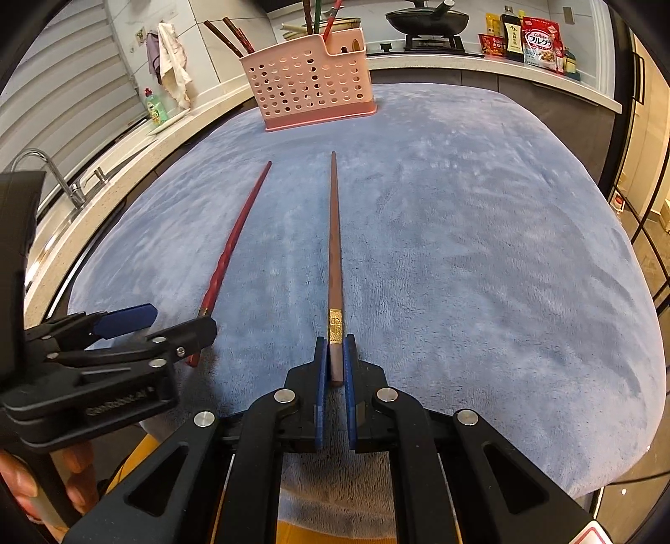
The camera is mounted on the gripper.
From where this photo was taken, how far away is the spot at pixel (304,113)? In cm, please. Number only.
34.0
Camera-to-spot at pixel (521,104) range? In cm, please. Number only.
51.2
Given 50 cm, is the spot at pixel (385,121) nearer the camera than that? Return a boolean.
True
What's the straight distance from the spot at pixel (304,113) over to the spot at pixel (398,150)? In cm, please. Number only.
19.6
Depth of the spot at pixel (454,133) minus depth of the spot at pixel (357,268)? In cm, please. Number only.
8.9
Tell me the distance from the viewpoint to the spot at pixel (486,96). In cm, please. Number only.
34.9
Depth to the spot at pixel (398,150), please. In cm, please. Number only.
24.0
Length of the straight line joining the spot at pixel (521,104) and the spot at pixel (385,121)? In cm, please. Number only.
65.0
